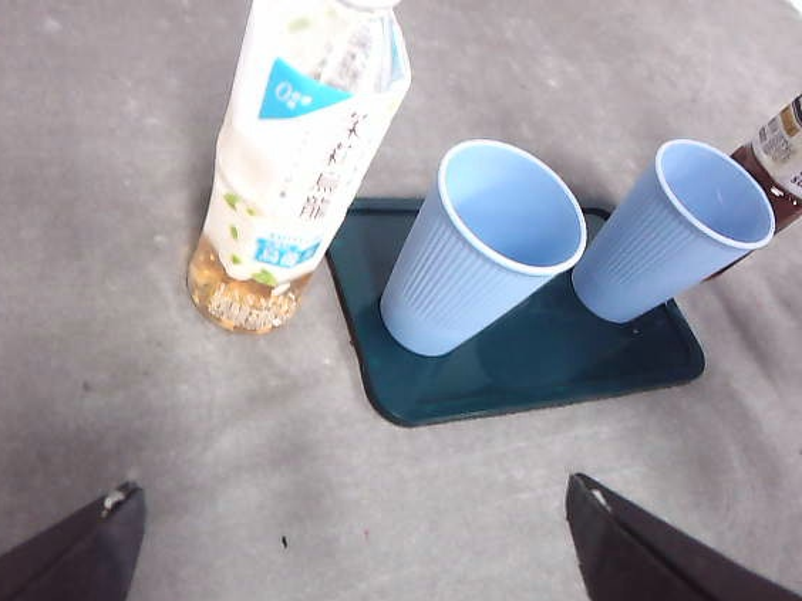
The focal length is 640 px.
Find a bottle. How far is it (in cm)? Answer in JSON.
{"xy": [323, 70], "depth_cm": 23.6}
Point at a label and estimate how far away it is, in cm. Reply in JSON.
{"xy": [778, 141], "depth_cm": 42.6}
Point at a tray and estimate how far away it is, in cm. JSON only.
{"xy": [551, 354], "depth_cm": 42.4}
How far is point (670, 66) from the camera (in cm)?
68.6
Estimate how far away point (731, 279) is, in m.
0.537
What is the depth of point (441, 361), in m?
0.390
